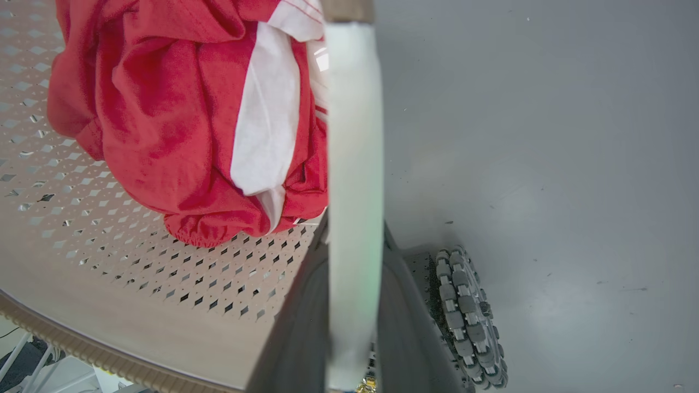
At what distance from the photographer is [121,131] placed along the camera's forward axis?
0.181 metres

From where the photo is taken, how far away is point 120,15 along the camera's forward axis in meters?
0.175

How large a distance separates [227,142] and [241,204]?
4.8cm

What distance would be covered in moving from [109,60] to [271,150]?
0.129 meters

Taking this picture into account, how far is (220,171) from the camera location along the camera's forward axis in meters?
0.203

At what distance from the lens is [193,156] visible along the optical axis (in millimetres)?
185

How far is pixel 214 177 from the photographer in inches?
7.93

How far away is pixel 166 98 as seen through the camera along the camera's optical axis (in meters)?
0.179

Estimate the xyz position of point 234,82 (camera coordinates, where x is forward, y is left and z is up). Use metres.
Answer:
(0.180, 0.075, 0.074)

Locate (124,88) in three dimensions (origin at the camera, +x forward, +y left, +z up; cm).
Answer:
(17.2, 14.6, 6.8)

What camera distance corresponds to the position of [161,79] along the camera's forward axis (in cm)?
18.0

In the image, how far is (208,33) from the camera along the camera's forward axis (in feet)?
0.541

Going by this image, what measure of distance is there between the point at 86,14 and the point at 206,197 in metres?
0.145

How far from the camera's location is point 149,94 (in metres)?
0.177

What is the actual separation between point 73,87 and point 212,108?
0.105 meters

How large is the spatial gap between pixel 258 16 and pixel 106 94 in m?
0.121

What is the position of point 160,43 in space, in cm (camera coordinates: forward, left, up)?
(17.3, 12.3, 9.9)

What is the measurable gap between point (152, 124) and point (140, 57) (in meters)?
0.045
